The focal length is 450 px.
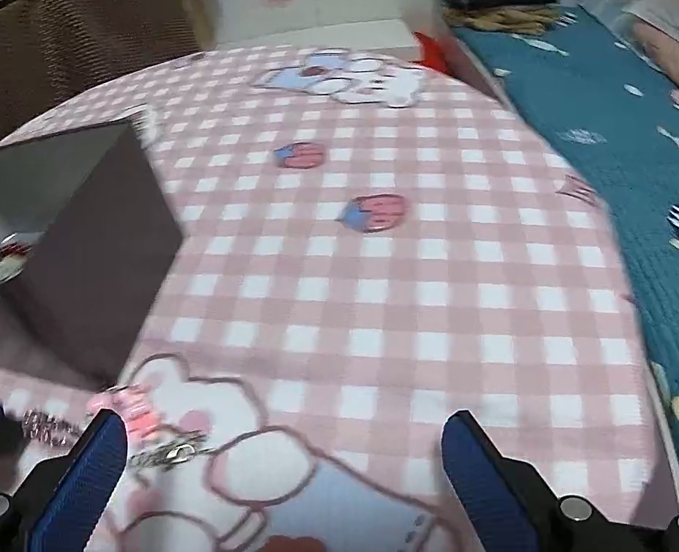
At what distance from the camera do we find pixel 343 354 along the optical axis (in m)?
0.161

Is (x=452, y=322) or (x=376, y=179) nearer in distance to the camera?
(x=452, y=322)

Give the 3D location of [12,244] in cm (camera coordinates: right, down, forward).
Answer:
(-19.5, -2.1, 22.1)

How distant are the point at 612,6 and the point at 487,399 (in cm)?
161.0

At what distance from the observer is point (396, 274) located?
0.183m

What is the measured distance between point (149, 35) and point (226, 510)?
3.322ft

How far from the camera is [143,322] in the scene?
0.177 meters

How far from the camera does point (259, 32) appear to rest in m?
1.350

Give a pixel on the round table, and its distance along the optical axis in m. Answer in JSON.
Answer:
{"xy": [427, 286], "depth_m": 0.177}

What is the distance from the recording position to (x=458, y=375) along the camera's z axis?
0.149m

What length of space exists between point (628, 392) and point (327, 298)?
122 millimetres

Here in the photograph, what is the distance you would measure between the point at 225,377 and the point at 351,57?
0.288 meters

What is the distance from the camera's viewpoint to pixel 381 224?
20.4cm

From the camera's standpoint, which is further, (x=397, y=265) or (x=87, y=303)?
(x=397, y=265)

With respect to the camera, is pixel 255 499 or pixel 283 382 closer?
pixel 255 499

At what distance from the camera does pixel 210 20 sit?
1.297 metres

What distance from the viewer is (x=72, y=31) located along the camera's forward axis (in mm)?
610

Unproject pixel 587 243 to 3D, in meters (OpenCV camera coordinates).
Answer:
(0.113, -0.016, 0.183)
